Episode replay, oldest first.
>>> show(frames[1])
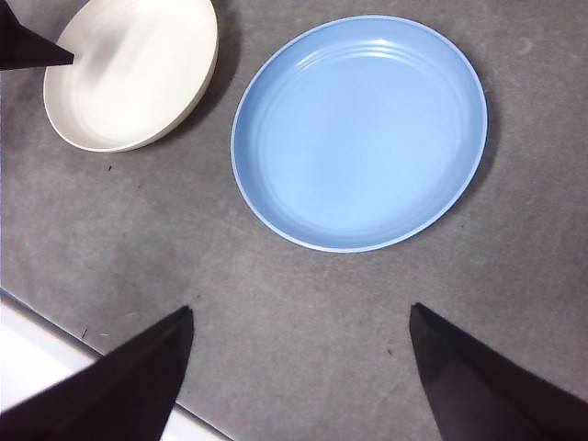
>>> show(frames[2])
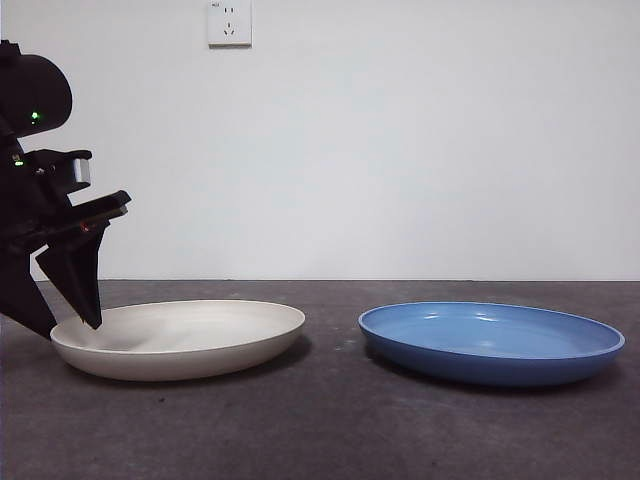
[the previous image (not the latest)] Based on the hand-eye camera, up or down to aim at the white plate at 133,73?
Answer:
up
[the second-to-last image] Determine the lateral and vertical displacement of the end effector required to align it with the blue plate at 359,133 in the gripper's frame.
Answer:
right 4.8 centimetres / up 1.4 centimetres
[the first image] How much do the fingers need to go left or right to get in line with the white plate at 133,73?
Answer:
left 17.2 centimetres
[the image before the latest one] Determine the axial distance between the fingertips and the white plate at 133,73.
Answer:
approximately 34.8 centimetres
